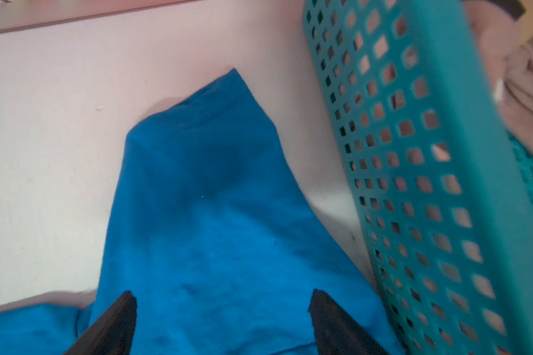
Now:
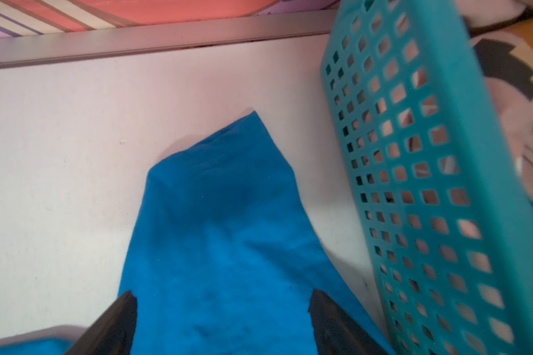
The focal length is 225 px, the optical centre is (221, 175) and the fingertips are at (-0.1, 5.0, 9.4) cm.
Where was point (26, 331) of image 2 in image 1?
[18, 298]
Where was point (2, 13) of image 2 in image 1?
out of view
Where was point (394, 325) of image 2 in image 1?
[380, 273]
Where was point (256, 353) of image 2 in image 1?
[245, 308]
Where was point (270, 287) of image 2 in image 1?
[256, 245]
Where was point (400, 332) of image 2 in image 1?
[385, 279]
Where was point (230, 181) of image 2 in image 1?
[211, 141]
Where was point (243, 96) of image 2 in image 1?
[221, 53]
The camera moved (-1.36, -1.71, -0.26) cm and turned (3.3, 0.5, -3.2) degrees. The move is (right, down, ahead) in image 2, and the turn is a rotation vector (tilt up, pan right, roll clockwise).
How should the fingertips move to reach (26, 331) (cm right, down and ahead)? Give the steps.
Same point in image 1: (18, 298)
Lens distortion: small
With the camera's turn undone = (18, 298) rotated by (-3.3, -0.5, 3.2) degrees = (0, 304)
Parallax in y = 304 - 331 = -27 px
Pixels from centre = 304 - 175 = 129 px
Depth = (focal length * move down - pixels from centre * move ahead) / parallax = (225 * (-1.71) - 129 * (-0.26)) / (-27) = (-384.75 - (-33.54)) / (-27) = -351.21 / (-27) = 13.0 cm
Right of the camera ~ -11.2 cm
Down from the camera ~ 8.4 cm
Offset = (right, down, depth) - fingertips = (-11.2, 8.4, 13.0) - (-0.1, 5.0, 9.4) = (-11.1, 3.4, 3.6) cm
Would closing now pinch that exact spot? no
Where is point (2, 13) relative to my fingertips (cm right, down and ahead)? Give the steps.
Same point in image 1: out of view, so can't triangulate
Estimated depth ~ 16.6 cm
Right of the camera ~ -16.1 cm
Down from the camera ~ -11.3 cm
Offset = (right, down, depth) - fingertips = (-16.1, -11.3, 16.6) - (-0.1, 5.0, 9.4) = (-16.0, -16.3, 7.2) cm
Would closing now pinch that exact spot? no
